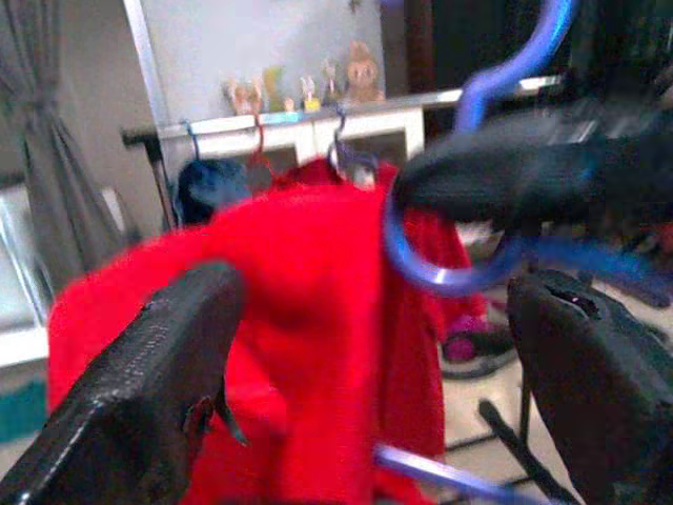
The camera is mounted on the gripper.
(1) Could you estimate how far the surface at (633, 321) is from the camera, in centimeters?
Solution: 7.2
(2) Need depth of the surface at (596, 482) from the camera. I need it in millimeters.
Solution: 71
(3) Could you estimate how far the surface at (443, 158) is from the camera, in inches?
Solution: 4.2
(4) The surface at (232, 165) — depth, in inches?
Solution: 29.0
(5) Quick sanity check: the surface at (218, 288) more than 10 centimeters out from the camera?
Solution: No
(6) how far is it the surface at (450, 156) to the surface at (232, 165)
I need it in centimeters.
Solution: 67.9
